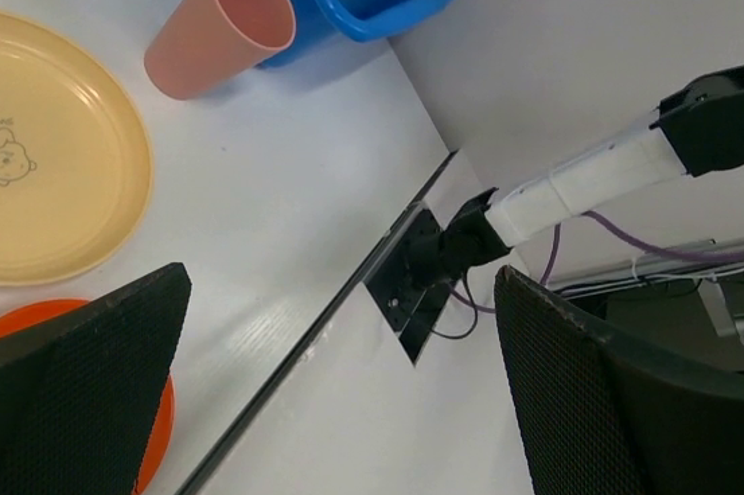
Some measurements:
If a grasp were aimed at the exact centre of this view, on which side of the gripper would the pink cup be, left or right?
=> left
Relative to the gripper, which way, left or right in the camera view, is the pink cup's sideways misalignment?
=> left
